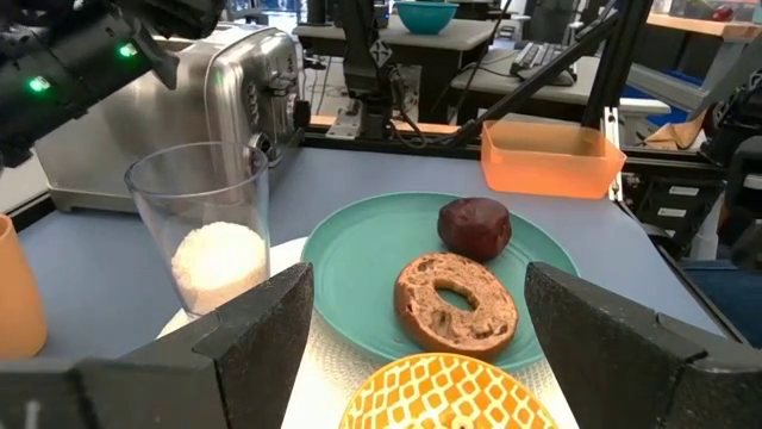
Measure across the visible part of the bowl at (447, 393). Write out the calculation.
Actual size ≈ 10.3 cm
Edges: (356, 390), (531, 390)
Size in the image = 531 - 356 = 175 px
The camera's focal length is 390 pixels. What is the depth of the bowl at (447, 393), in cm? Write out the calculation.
Distance = focal length × actual size / size in the image = 390 × 10.3 / 175 = 23.0 cm
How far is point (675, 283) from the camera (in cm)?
40.4
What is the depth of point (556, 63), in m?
0.60
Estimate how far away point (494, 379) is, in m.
0.23
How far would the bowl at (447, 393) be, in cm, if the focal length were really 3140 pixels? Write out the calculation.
Distance = focal length × actual size / size in the image = 3140 × 10.3 / 175 = 184.8 cm
